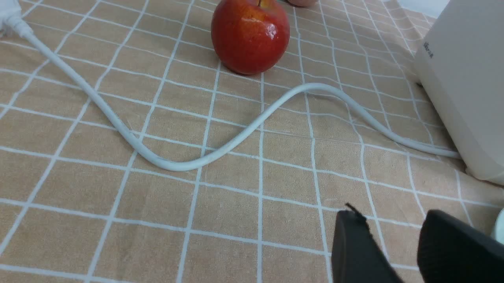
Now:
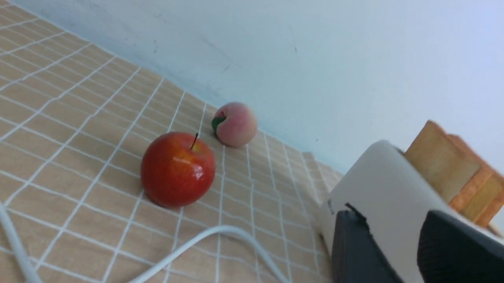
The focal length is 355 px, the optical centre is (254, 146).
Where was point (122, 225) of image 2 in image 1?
[208, 95]
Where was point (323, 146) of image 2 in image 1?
out of view
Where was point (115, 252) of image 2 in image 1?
[208, 119]
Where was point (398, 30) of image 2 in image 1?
out of view
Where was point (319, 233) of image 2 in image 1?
[416, 82]
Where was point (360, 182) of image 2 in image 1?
[465, 9]
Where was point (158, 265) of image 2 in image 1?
[251, 126]
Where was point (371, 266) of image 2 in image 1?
on the gripper
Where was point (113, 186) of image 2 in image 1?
[190, 61]
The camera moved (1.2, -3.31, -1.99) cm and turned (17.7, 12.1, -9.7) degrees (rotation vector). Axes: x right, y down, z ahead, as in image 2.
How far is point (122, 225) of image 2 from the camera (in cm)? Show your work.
Match in image 1: (208, 95)
Lens distortion: small
With the camera's turn undone = (208, 95) rotated by (-17.7, -12.1, 9.7) degrees = (129, 192)
Disparity in y = 192 − 225 = -33 px
Pixels from centre = 192 − 146 = 46 px
Depth = (focal length × move down − pixels from centre × move ahead) / disparity = (355 × (-3.31) − 46 × (-1.99)) / (-33) = (-1175.05 − (-91.54)) / (-33) = -1083.51 / (-33) = 32.8 cm
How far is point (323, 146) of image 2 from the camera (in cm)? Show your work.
Match in image 1: out of view, so can't triangulate
Depth by eye ≈ 81.3 cm
